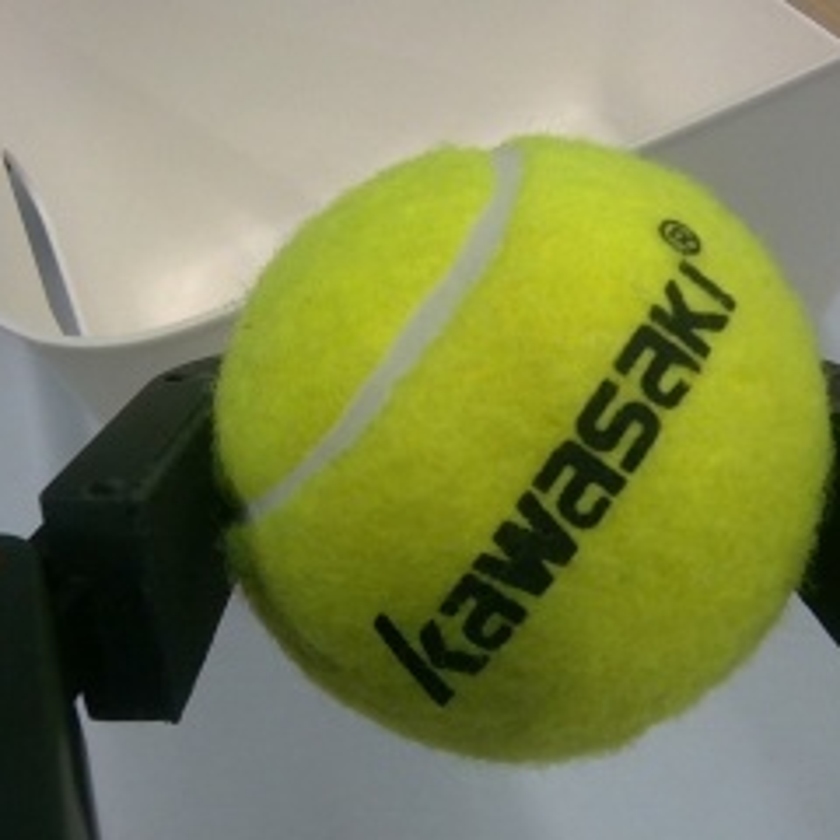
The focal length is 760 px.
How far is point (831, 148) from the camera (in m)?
0.18
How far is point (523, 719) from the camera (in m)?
0.07
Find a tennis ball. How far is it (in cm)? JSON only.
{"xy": [523, 446], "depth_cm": 6.7}
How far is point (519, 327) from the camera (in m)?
0.07
